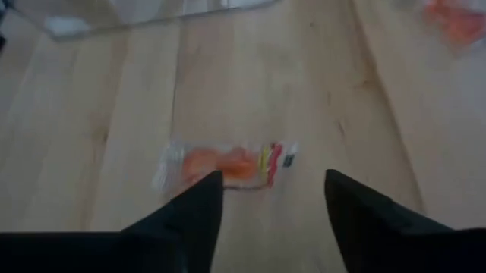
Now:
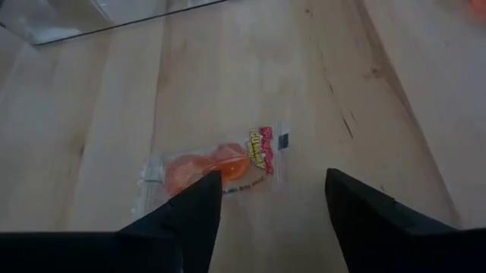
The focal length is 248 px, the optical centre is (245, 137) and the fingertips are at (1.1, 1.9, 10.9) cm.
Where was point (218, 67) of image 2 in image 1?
[230, 72]
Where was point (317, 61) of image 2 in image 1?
[317, 72]
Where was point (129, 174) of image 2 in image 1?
[149, 162]
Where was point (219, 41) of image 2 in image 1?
[230, 47]
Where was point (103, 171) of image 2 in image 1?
[126, 157]
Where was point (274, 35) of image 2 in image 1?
[281, 45]
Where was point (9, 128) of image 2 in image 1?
[31, 115]
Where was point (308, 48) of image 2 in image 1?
[310, 59]
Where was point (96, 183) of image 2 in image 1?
[120, 167]
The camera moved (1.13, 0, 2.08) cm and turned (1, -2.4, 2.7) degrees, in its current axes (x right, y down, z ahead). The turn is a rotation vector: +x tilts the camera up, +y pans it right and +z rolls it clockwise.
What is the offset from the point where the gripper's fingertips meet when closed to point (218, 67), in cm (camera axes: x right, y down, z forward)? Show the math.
Same point in image 1: (230, 72)
Lens distortion: small
Corrected for the turn = (230, 72) rotated by (-1, 2.4, -2.7) degrees = (238, 77)
Parallax in x = 238 - 218 = 20 px
Pixels from centre = 238 - 245 = -7 px
Depth = (focal length * move right - pixels from centre * move ahead) / parallax = (248 * 1.13 - (-7) * 2.08) / 20 = (280.24 - (-14.56)) / 20 = 294.8 / 20 = 14.7 cm
Right of the camera = (x - centre x) * depth / focal length = (218 - 245) * 14.7 / 248 = -1.6 cm
Down from the camera = (y - centre y) * depth / focal length = (67 - 137) * 14.7 / 248 = -4.1 cm
From the fingertips = (right, down, depth) - fingertips = (-1.6, -4.1, 14.7) - (1.1, 1.9, 10.9) = (-2.7, -6.0, 3.8) cm
Between the fingers? no
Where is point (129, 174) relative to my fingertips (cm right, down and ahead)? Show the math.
Same point in image 1: (149, 162)
Lens distortion: small
Corrected for the turn = (149, 162) rotated by (-1, 2.4, -2.7) degrees = (162, 170)
Parallax in x = 162 - 129 = 33 px
Pixels from centre = 162 - 245 = -83 px
Depth = (focal length * move right - pixels from centre * move ahead) / parallax = (248 * 1.13 - (-83) * 2.08) / 33 = (280.24 - (-172.64)) / 33 = 452.88 / 33 = 13.7 cm
Right of the camera = (x - centre x) * depth / focal length = (129 - 245) * 13.7 / 248 = -6.4 cm
Down from the camera = (y - centre y) * depth / focal length = (174 - 137) * 13.7 / 248 = 2.0 cm
From the fingertips = (right, down, depth) - fingertips = (-6.4, 2.0, 13.7) - (1.1, 1.9, 10.9) = (-7.5, 0.1, 2.8) cm
Between the fingers? no
